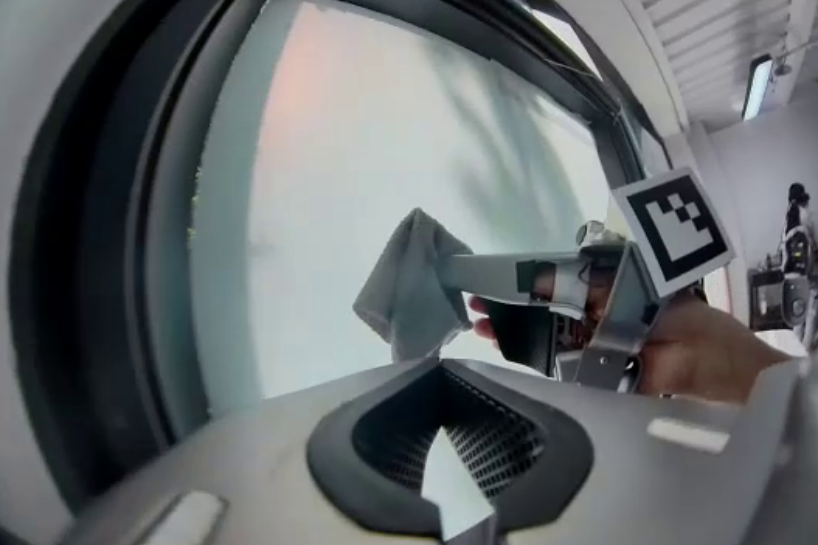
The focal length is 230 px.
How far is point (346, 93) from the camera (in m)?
0.216
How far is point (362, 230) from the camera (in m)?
0.199
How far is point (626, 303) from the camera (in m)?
0.092
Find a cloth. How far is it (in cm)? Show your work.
Location: (404, 302)
Opposite edges: (382, 255), (459, 331)
Span in pixels = √((459 - 382)² + (331 - 255)²) = 108 px
Actual span ≈ 6.8 cm
Depth = focal length × actual span / span in pixels = 230 × 6.8 / 108 = 14.5 cm
